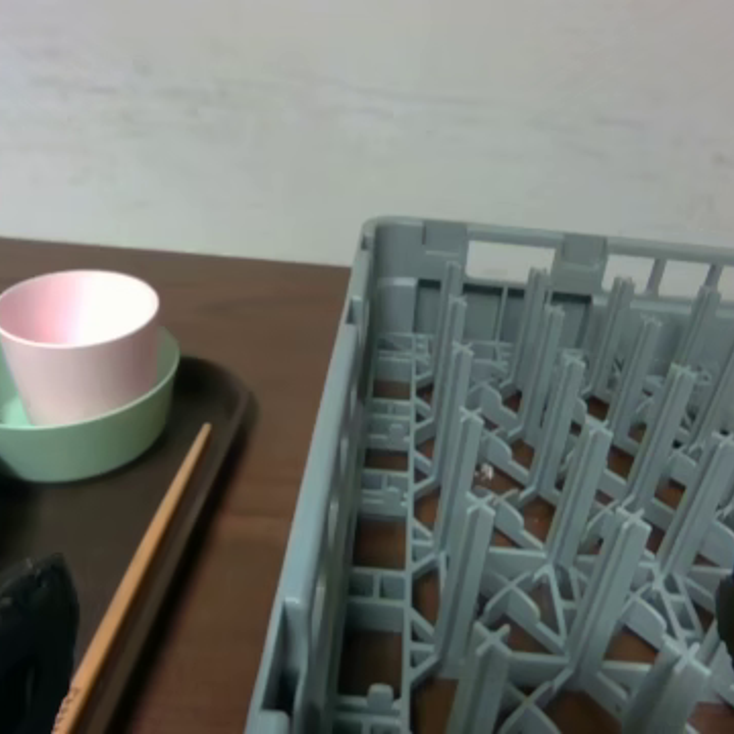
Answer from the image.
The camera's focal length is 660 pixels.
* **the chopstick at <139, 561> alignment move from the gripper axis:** left: 11.0 cm, down: 12.9 cm
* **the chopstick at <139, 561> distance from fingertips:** 23.1 cm
